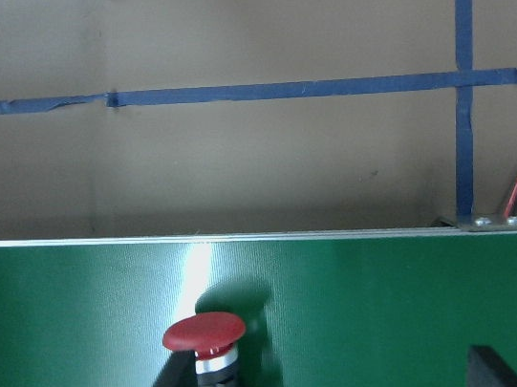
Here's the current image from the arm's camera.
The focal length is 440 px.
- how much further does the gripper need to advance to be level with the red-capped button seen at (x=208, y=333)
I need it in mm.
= 57
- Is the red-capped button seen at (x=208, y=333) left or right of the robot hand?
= left
